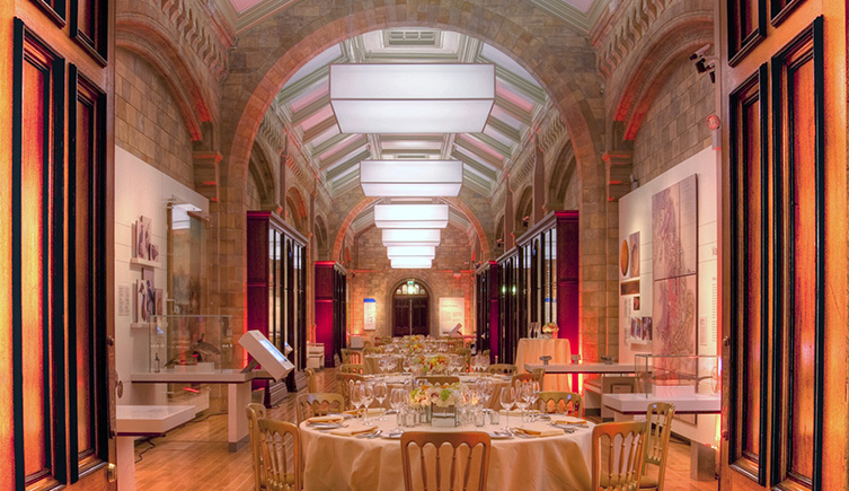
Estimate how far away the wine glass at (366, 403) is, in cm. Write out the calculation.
Edges: (367, 382), (367, 422)
Actual size ≈ 27.2 cm
Apparent size = 422 - 382 = 40 px
Focal length ≈ 790 px
Distance from the camera = focal length * actual size / apparent size = 790 * 27.2 / 40 = 537.2 cm
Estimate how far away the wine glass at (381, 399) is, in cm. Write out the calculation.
Edges: (377, 381), (383, 419)
Actual size ≈ 26.6 cm
Apparent size = sqrt((383 - 377)^2 + (419 - 381)^2) = 38 px
Distance from the camera = focal length * actual size / apparent size = 790 * 26.6 / 38 = 553.0 cm
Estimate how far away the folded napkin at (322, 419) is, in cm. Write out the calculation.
Edges: (306, 419), (343, 418)
Actual size ≈ 25.4 cm
Apparent size = sqrt((343 - 306)^2 + (419 - 418)^2) = 37 px
Distance from the camera = focal length * actual size / apparent size = 790 * 25.4 / 37 = 542.3 cm
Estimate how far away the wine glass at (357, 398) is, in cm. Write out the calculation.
Edges: (356, 380), (359, 416)
Actual size ≈ 24.1 cm
Apparent size = sqrt((359 - 356)^2 + (416 - 380)^2) = 36 px
Distance from the camera = focal length * actual size / apparent size = 790 * 24.1 / 36 = 528.9 cm
